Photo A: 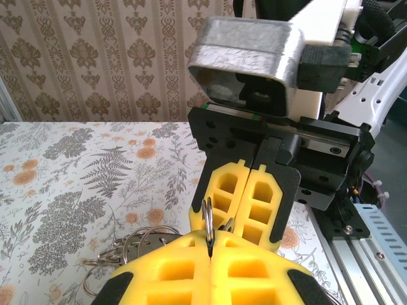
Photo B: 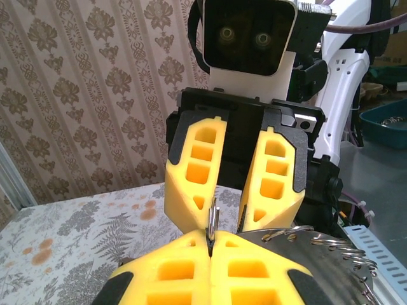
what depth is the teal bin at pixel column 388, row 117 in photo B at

76.3 centimeters.

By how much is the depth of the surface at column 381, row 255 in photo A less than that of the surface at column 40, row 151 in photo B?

35.6 centimeters.

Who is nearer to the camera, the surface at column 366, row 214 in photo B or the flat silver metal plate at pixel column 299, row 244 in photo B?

The flat silver metal plate at pixel column 299, row 244 in photo B.

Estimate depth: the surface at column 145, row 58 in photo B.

62.1 centimeters.

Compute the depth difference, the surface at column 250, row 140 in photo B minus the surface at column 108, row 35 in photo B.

-42.9 centimeters.

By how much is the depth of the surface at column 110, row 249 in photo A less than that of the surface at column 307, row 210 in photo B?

7.7 centimeters.

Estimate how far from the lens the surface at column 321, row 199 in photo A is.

16.6 centimeters.

